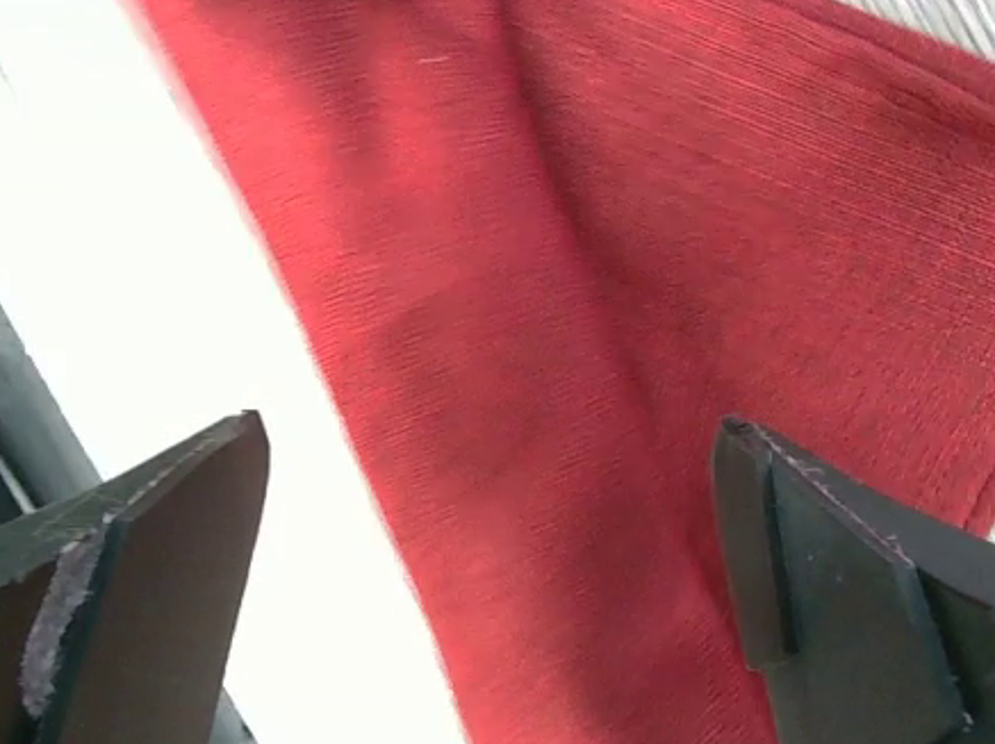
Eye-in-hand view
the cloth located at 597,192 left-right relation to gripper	right
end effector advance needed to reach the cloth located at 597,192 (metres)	0.058
